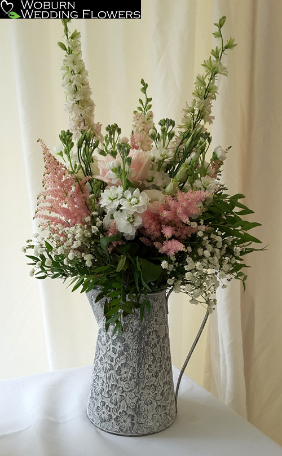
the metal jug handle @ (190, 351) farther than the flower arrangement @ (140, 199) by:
0.179m
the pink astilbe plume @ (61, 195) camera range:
1.111m
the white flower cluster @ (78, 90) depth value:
1.113m
